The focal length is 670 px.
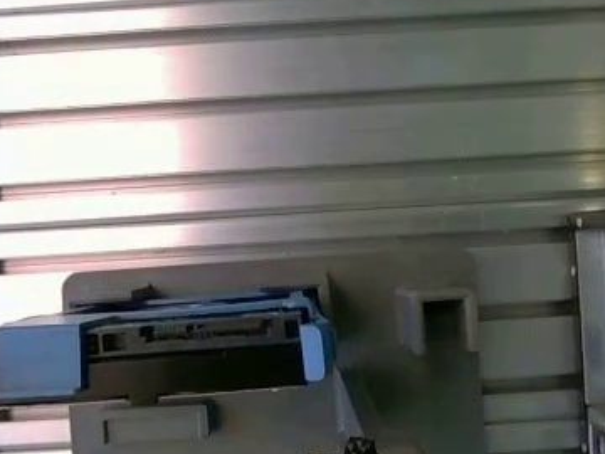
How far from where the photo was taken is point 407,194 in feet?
1.180

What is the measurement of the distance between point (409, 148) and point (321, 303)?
0.101m

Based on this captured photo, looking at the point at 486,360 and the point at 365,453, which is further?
the point at 486,360

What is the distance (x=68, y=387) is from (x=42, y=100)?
21.2 centimetres

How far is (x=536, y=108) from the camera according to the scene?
36.1 cm

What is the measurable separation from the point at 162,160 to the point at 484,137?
17.5 centimetres

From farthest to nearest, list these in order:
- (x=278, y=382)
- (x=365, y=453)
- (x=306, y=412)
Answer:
(x=306, y=412) > (x=278, y=382) > (x=365, y=453)

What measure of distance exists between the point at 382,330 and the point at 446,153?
0.101m

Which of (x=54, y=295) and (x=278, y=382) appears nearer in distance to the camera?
(x=278, y=382)

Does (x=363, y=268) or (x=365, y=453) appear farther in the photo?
(x=363, y=268)

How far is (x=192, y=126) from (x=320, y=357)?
0.202 m

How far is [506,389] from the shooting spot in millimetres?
360

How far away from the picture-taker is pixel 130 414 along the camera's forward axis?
0.336 m

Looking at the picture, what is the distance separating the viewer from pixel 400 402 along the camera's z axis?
0.351 m

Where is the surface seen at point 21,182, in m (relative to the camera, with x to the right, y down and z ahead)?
(-0.153, -0.024, 0.359)

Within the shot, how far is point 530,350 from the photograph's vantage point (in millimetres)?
357

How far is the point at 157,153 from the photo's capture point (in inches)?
14.15

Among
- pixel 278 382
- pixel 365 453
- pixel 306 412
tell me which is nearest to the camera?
pixel 365 453

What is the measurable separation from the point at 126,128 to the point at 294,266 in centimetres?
11.8

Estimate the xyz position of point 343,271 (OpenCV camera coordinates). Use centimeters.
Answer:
(2.2, 2.4, 35.3)

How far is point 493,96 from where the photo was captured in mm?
361

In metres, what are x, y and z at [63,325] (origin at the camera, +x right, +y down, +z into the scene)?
(-0.072, 0.030, 0.200)

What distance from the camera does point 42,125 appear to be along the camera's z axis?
1.183 feet
